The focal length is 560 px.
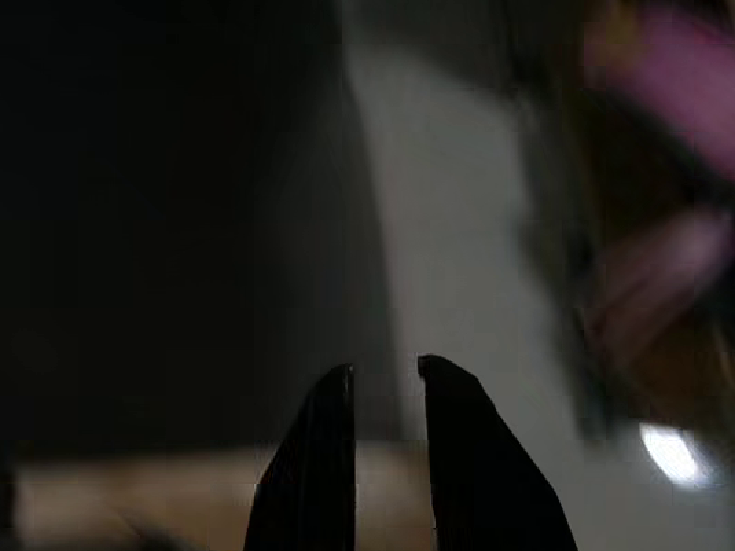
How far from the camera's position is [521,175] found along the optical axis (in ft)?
2.74

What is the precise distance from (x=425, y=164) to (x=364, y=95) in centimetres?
15.6

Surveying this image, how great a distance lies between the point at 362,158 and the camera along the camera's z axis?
88.9 cm

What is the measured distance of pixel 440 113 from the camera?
0.88 m

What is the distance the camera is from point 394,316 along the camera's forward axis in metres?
0.83

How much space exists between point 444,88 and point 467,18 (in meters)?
0.12

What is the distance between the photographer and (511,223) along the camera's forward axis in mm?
830

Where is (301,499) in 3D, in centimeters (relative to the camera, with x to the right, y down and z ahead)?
(-0.9, 2.9, 7.1)

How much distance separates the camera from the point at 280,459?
0.08m

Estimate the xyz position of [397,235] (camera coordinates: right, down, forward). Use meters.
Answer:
(0.046, -0.062, 0.858)

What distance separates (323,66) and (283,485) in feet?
2.92

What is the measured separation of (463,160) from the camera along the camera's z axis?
856 mm

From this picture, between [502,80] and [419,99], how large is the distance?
0.13m

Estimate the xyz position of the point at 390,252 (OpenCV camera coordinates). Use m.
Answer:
(0.035, -0.036, 0.854)

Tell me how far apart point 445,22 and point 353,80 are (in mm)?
176

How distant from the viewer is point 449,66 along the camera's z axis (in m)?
0.89

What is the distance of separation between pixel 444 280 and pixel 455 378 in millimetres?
743

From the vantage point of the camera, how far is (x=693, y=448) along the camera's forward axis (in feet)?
2.25
